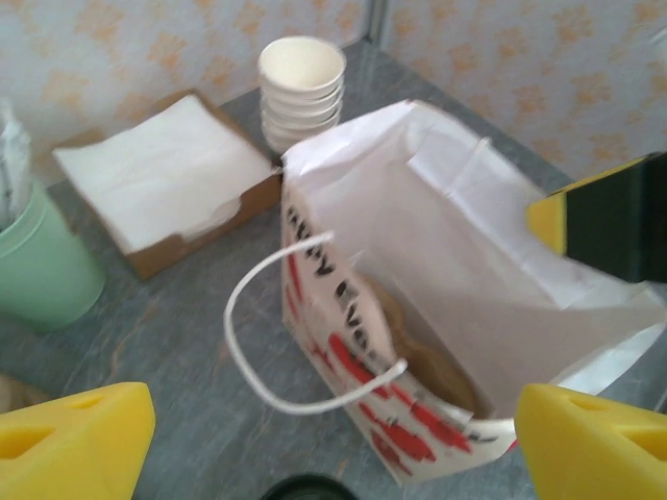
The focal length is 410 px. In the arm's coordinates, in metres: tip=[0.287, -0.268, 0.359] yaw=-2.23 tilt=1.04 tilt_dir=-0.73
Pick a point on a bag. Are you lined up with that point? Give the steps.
Bag: at (417, 271)
Where the gripper would land, going straight down: (298, 483)
Error right in the image ≈ 0.108 m
Error up in the image ≈ 0.182 m
Image right, in the arm's axes = (cos(yaw), sin(yaw)) = (cos(-2.23), sin(-2.23)) = (-0.612, -0.790)
Image up, in the arm's axes = (-sin(yaw), cos(yaw)) = (0.790, -0.612)
Move = error right × image right + error up × image up = 0.108 × (-0.612, -0.790) + 0.182 × (0.790, -0.612) = (0.078, -0.197) m
Target = tip + move = (0.287, -0.268) + (0.078, -0.197) = (0.365, -0.465) m
Length of the move = √(0.078² + (-0.197)²) = 0.212 m
Lined up (within 0.02 m)? 0.212 ≥ 0.02, so no
